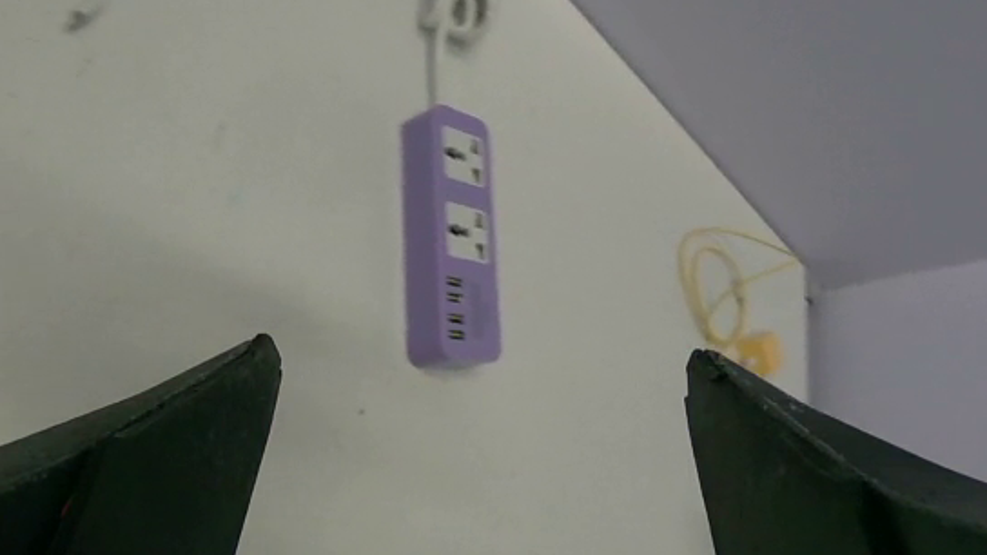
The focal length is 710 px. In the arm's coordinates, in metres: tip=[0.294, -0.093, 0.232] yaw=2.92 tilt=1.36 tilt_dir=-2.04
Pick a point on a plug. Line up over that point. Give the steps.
Plug: at (449, 227)
Going straight down, the gripper lands at: (91, 445)
Error right in the picture ≈ 0.155 m
Error up in the picture ≈ 0.141 m
Picture right, in the arm's axes = (cos(yaw), sin(yaw)) = (cos(2.92), sin(2.92)) = (-0.976, 0.220)
Picture up, in the arm's axes = (-sin(yaw), cos(yaw)) = (-0.220, -0.976)
Move = error right * picture right + error up * picture up = 0.155 * (-0.976, 0.220) + 0.141 * (-0.220, -0.976) = (-0.182, -0.104) m
Goal = tip + move = (0.294, -0.093) + (-0.182, -0.104) = (0.112, -0.197) m
Distance to move = sqrt((-0.182)^2 + (-0.104)^2) = 0.210 m
Lined up already (within 0.02 m)? 0.210 >= 0.02, so no
